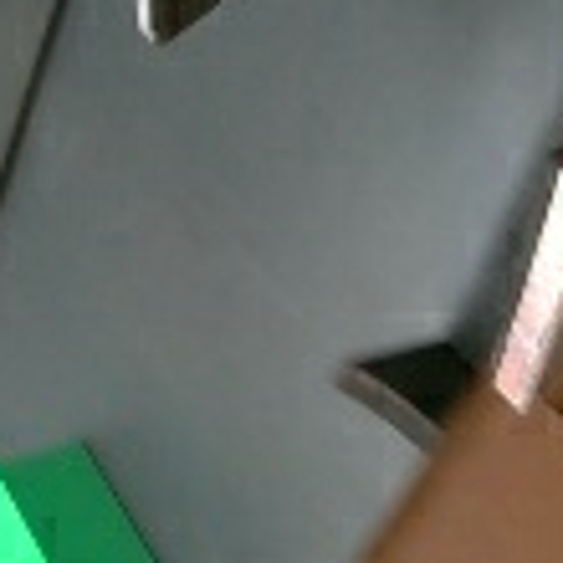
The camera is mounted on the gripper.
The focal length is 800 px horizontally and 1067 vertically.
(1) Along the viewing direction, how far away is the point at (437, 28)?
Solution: 0.270 metres.
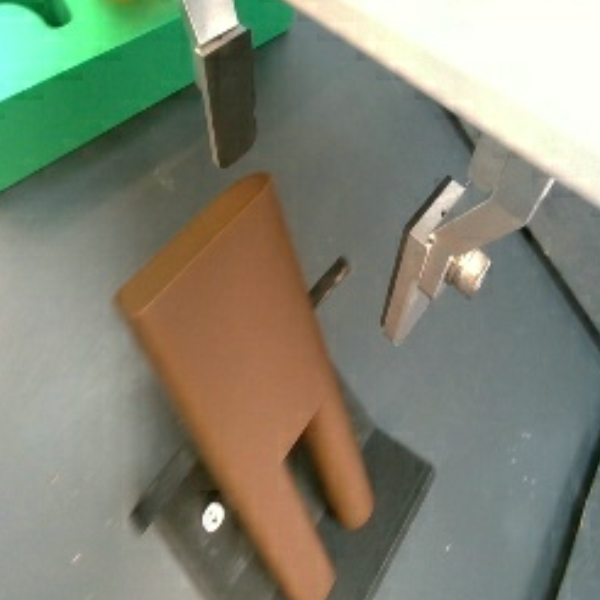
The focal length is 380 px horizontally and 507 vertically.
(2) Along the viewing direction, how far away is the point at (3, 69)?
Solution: 0.171 metres.
